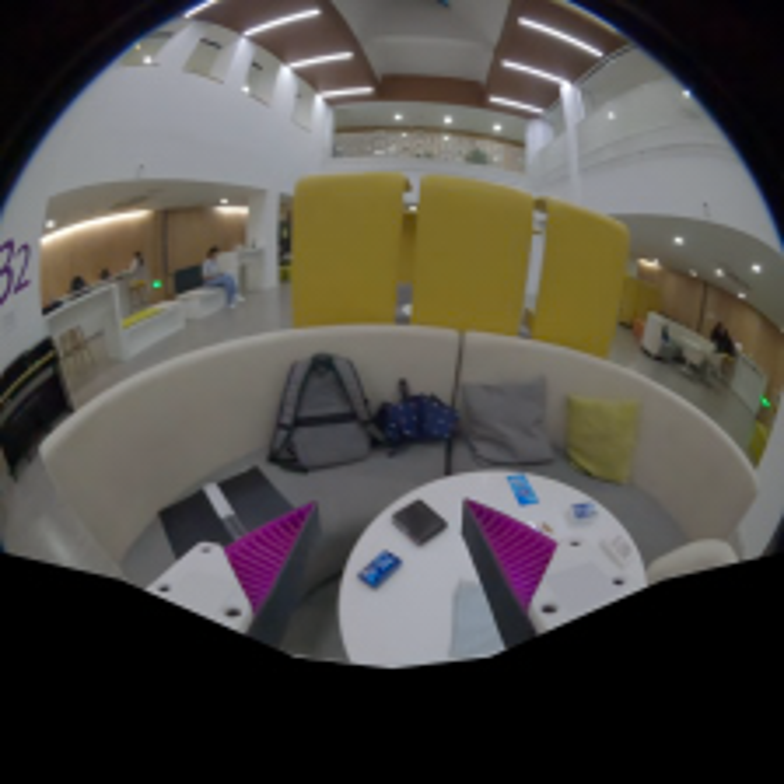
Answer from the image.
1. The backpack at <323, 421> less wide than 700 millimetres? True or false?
True.
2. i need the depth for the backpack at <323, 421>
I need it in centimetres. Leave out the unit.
125.3
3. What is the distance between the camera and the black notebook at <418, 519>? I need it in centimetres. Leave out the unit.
71.7
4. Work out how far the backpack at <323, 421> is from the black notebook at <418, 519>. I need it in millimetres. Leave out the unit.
668
